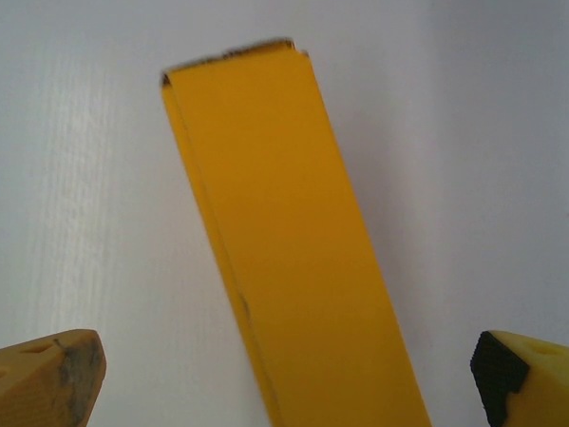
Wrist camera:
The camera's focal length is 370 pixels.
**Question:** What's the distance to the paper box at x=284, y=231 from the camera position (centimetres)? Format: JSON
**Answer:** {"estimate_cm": 10.4}

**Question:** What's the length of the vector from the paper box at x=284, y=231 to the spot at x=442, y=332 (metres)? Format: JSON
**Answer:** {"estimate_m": 0.160}

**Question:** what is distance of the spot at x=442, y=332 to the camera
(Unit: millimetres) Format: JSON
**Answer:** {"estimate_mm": 216}

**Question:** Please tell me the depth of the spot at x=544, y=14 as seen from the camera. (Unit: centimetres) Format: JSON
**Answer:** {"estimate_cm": 24.0}

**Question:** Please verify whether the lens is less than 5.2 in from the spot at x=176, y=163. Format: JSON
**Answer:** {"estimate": false}

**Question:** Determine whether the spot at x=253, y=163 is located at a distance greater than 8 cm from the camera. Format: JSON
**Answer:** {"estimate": true}

